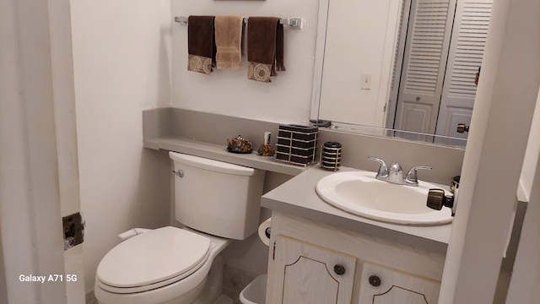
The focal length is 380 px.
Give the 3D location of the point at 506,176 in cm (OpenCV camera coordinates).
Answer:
(26, 3, 42)

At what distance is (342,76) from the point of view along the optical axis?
1.63 meters

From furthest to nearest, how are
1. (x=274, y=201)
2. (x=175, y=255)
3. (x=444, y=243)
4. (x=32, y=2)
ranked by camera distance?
1. (x=175, y=255)
2. (x=274, y=201)
3. (x=444, y=243)
4. (x=32, y=2)

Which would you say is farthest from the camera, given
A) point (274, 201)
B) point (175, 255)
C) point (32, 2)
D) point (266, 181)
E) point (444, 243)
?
point (266, 181)

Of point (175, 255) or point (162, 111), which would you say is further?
point (162, 111)

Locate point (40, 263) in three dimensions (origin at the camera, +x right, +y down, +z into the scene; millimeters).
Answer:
(-353, 170, 591)

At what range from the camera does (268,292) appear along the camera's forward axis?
1.37m

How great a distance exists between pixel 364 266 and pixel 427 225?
22 cm

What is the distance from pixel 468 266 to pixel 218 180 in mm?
1334

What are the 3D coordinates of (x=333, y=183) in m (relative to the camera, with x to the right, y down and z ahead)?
(0.23, 0.11, 1.39)

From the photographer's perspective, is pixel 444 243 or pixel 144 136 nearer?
pixel 444 243

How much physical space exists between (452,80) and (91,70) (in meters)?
1.46

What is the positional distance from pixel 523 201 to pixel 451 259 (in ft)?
0.74

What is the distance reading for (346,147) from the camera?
1634 millimetres

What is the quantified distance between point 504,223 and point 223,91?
1.60m

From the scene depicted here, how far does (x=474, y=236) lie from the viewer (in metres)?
0.46

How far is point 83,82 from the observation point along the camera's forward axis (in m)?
1.62

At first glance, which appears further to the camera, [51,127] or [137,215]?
[137,215]

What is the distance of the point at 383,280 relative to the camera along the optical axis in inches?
44.8

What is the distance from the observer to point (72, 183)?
0.63m

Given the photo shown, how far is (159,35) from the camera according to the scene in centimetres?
193

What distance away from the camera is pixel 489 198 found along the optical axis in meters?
0.44

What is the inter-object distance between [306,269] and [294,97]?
784 mm
